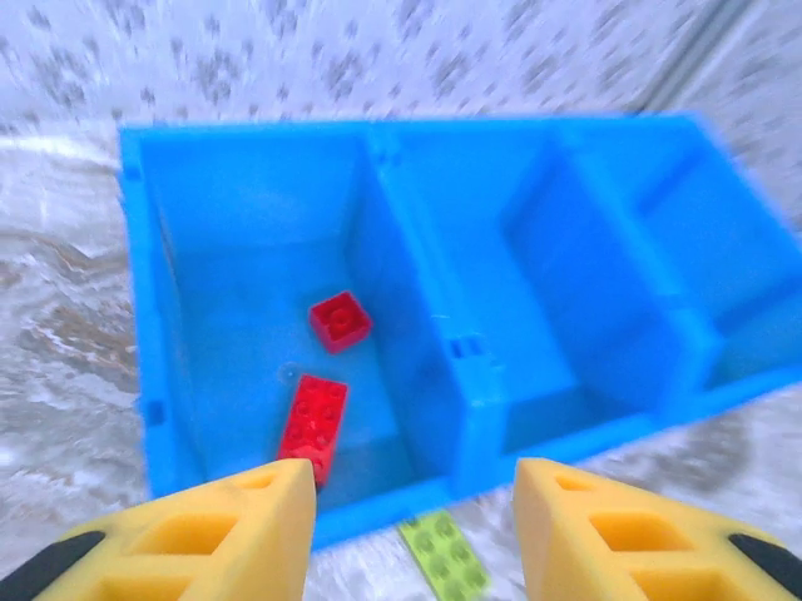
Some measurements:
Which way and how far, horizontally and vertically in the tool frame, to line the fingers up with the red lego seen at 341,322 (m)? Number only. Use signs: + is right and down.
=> [-0.051, 0.093]
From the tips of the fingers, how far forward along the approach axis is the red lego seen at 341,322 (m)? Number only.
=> 0.242
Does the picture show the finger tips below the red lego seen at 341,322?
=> yes
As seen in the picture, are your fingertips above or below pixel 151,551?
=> above
